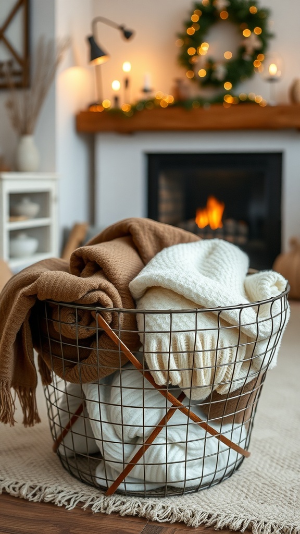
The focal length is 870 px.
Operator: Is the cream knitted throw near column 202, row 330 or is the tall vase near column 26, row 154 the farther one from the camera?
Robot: the tall vase
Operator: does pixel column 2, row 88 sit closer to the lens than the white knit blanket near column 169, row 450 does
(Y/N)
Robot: N
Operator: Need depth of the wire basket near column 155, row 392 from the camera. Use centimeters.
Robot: 199.7 cm
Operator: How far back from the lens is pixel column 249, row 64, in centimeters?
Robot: 469.7 cm
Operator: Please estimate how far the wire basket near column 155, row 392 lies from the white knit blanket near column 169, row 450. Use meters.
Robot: 0.133 m
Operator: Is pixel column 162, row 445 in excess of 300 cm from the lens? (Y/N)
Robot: N
